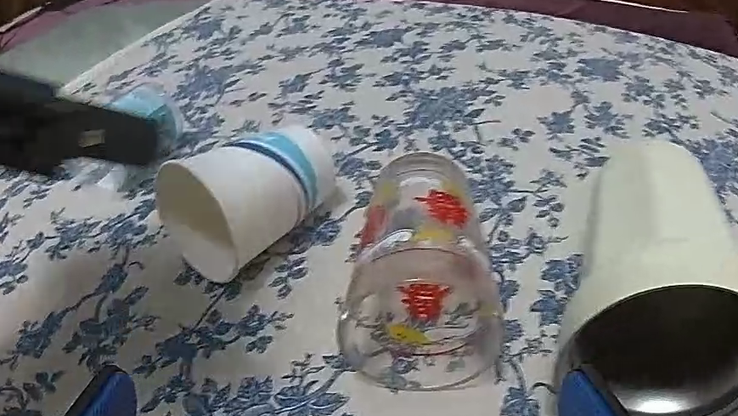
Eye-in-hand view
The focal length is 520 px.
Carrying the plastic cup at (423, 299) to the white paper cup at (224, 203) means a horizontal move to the left in the frame.
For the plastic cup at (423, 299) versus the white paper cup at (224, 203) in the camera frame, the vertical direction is down.
